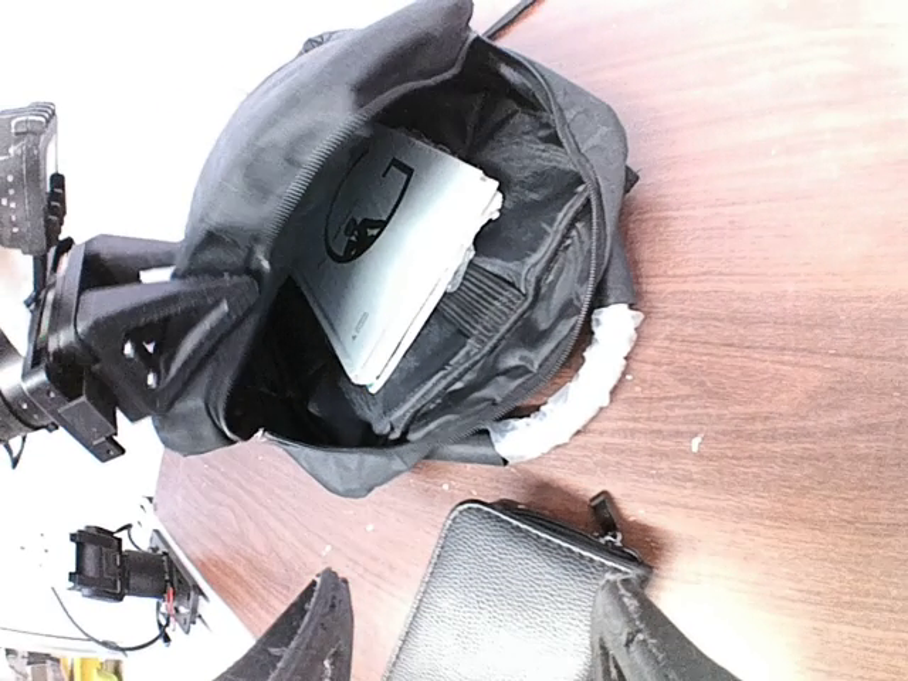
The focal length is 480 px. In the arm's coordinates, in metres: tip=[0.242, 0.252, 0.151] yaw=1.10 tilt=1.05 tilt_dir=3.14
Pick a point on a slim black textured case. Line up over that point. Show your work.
Slim black textured case: pixel (502, 610)
Spot straight below the gripper: (646, 567)
Error right in the picture ≈ -0.065 m
Error up in the picture ≈ -0.015 m
Picture right, in the arm's axes = (cos(yaw), sin(yaw)) = (cos(1.10), sin(1.10)) = (0.454, 0.891)
Picture up, in the arm's axes = (-sin(yaw), cos(yaw)) = (-0.891, 0.454)
Move = error right · picture right + error up · picture up = -0.065 · (0.454, 0.891) + (-0.015) · (-0.891, 0.454) = (-0.016, -0.065) m
Goal = tip + move = (0.242, 0.252) + (-0.016, -0.065) = (0.226, 0.187) m
Distance to move = √((-0.016)² + (-0.065)²) = 0.067 m
Lined up to begin with (within 0.02 m)? 0.067 ≥ 0.02, so no
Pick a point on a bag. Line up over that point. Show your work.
Bag: pixel (414, 71)
Spot straight below the gripper: (646, 567)
Error right in the picture ≈ -0.018 m
Error up in the picture ≈ 0.195 m
Picture right, in the arm's axes = (cos(yaw), sin(yaw)) = (cos(1.10), sin(1.10)) = (0.454, 0.891)
Picture up, in the arm's axes = (-sin(yaw), cos(yaw)) = (-0.891, 0.454)
Move = error right · picture right + error up · picture up = -0.018 · (0.454, 0.891) + 0.195 · (-0.891, 0.454) = (-0.182, 0.072) m
Goal = tip + move = (0.242, 0.252) + (-0.182, 0.072) = (0.060, 0.324) m
Distance to move = √((-0.182)² + 0.072²) = 0.196 m
Lined up to begin with (within 0.02 m)? 0.196 ≥ 0.02, so no
